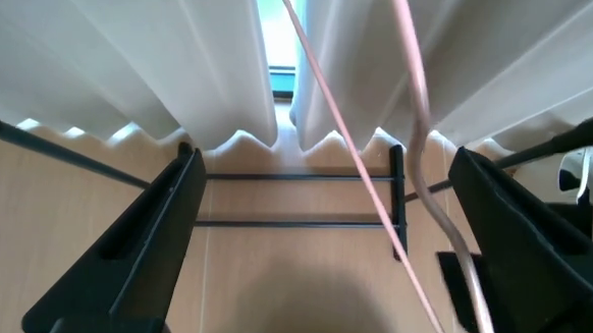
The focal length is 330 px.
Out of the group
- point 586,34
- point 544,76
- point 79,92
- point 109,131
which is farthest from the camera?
point 109,131

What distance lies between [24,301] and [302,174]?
97.7 centimetres

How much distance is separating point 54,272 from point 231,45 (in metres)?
0.982

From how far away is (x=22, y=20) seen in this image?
60.8 centimetres

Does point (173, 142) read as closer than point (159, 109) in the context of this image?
No

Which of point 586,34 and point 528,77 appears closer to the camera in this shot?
point 586,34

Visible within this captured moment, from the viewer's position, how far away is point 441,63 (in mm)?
716

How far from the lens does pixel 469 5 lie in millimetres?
556

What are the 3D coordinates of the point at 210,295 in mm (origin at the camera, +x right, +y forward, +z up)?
(-277, 1064, -418)

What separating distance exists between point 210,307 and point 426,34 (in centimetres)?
97.4

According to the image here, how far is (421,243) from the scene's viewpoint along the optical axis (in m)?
1.120

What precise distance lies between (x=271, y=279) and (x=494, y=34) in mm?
900

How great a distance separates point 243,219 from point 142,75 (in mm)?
586

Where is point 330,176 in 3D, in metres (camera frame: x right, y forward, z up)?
(0.120, 1.162, -0.036)

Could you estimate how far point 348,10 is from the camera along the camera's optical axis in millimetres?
532

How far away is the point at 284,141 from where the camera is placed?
120.7 centimetres

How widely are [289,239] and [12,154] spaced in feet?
3.399

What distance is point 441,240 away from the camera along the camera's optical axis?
1.118 meters

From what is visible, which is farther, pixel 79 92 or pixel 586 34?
pixel 79 92

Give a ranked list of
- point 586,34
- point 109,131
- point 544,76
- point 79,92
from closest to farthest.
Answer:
point 586,34 → point 544,76 → point 79,92 → point 109,131

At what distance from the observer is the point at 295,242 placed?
1114 millimetres

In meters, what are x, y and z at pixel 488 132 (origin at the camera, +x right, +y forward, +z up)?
(0.587, 0.992, 0.103)

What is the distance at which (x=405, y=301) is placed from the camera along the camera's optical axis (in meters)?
1.069
